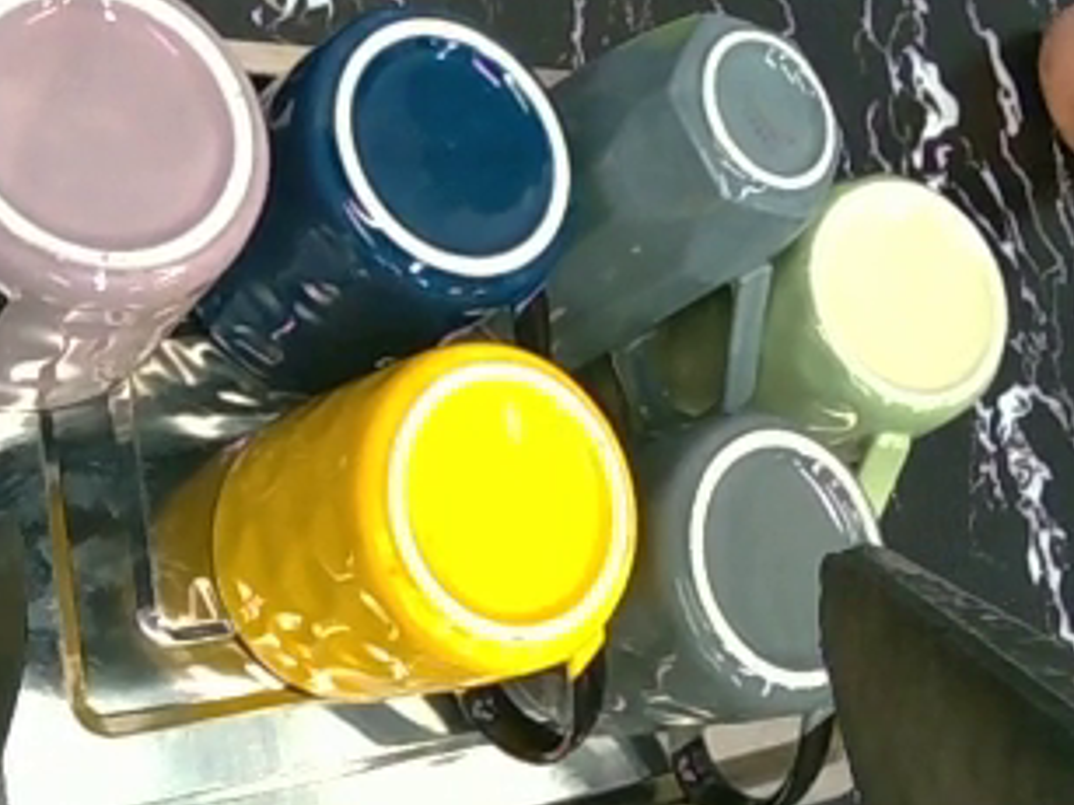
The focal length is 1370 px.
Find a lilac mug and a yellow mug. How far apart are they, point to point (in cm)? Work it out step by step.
Lilac mug: pixel (68, 152), depth: about 29.5 cm
Yellow mug: pixel (425, 537), depth: about 31.6 cm
Difference in the image plane: about 11.5 cm
Depth difference = 31.6 - 29.5 = 2.1 cm
Total distance = sqrt(difference in the image plane^2 + depth difference^2) = sqrt(11.5^2 + 2.1^2) = 11.7 cm
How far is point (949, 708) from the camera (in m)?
0.11
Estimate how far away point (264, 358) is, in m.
0.39
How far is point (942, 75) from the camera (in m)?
0.61
